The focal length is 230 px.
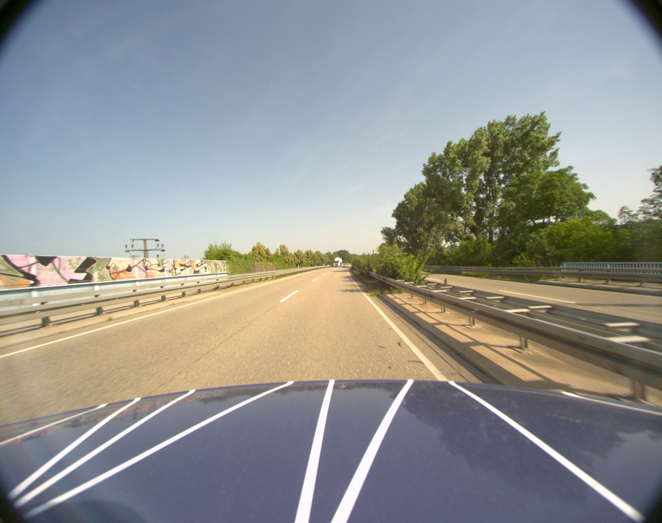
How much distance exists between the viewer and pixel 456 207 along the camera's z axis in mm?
37307

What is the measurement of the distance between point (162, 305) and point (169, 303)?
310 mm

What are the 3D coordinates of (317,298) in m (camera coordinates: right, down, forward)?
(-0.72, 1.66, 11.34)

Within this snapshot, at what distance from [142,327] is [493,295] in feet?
48.2

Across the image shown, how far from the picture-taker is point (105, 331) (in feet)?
20.2

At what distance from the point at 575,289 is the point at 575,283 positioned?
125 cm

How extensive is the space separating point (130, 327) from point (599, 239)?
26335 millimetres

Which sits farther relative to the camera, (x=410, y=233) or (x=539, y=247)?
(x=410, y=233)

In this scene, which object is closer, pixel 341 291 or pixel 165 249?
pixel 341 291

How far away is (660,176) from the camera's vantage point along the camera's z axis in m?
16.0

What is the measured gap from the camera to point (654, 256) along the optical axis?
40.7ft

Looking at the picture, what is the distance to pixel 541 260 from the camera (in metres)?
19.1

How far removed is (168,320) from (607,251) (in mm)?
27986

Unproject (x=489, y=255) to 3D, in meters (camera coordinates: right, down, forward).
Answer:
(19.69, -1.04, 29.06)

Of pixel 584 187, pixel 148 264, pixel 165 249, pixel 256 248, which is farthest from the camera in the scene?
pixel 256 248

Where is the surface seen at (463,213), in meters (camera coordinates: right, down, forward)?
(21.81, -8.42, 38.54)

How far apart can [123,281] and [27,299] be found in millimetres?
3501

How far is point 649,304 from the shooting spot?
344 inches

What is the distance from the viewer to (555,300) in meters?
10.2

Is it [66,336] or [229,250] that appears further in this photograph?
[229,250]

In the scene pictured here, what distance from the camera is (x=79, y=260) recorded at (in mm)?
9360

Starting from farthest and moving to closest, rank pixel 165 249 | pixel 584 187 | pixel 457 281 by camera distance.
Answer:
1. pixel 165 249
2. pixel 584 187
3. pixel 457 281

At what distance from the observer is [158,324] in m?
6.81
